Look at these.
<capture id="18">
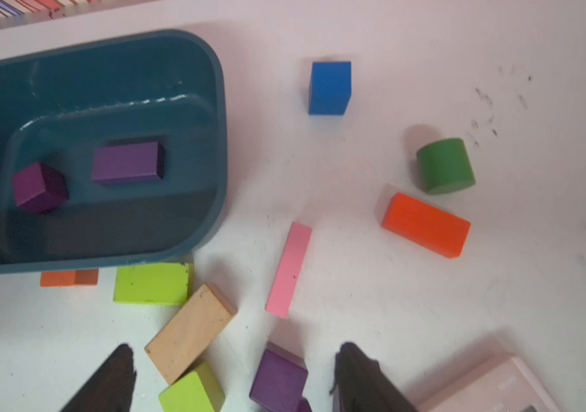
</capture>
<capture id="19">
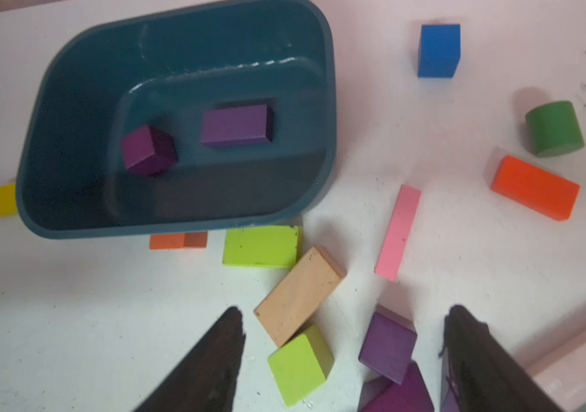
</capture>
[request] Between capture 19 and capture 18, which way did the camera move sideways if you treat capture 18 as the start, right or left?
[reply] left
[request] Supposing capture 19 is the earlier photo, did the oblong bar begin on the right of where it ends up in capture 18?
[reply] yes
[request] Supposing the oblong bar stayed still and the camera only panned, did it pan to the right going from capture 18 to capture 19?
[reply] no
